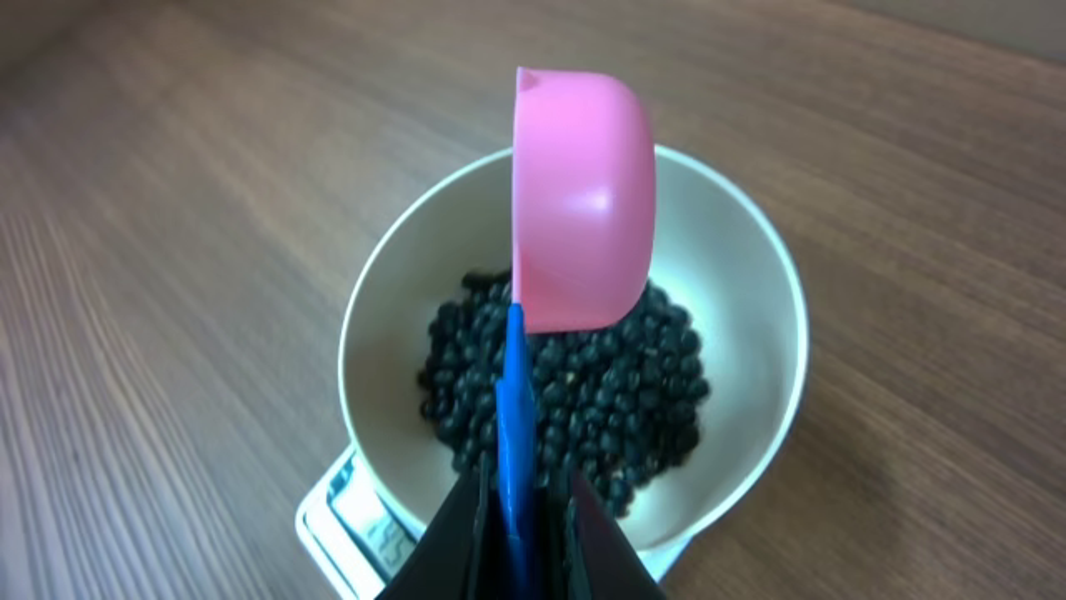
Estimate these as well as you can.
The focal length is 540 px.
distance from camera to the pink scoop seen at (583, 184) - 12.7 centimetres.
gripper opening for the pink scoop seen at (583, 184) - 3.5 centimetres.
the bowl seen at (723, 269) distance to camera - 22.0 centimetres.
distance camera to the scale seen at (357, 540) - 25.9 centimetres.
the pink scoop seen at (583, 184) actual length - 6.7 centimetres.
